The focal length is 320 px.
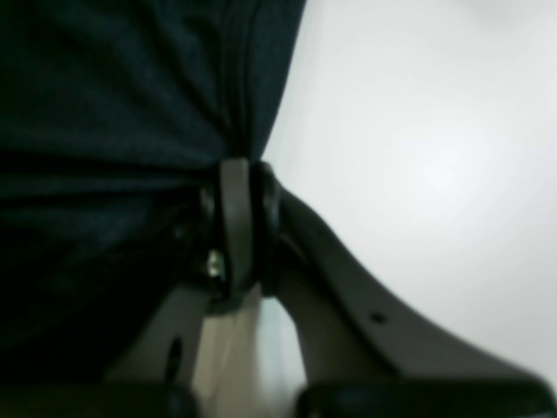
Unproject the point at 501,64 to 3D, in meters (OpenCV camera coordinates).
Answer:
(0.081, -0.053, 0.123)

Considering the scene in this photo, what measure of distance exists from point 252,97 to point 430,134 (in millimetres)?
66

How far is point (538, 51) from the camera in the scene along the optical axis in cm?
12.4

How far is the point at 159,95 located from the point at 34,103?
1.70 inches

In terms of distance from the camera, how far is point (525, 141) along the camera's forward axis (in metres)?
0.123

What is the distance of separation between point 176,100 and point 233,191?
43mm

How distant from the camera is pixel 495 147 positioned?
0.123 meters

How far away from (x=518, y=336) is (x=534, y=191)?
0.176 feet

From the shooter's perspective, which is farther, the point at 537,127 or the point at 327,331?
the point at 537,127

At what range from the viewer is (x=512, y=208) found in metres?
0.123

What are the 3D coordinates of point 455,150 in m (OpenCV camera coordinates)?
(0.064, -0.021, 0.122)

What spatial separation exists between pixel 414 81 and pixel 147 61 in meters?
0.097

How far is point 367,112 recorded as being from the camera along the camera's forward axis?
0.392 feet

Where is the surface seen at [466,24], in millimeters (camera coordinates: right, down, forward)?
(69, -68, 123)

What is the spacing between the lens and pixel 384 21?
12.0cm

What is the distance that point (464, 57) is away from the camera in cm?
12.2

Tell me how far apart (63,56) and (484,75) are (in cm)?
15.2

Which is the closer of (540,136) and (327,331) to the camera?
(327,331)

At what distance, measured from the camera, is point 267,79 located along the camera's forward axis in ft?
0.363

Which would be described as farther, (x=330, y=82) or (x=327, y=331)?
(x=330, y=82)

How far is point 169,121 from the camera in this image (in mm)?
109
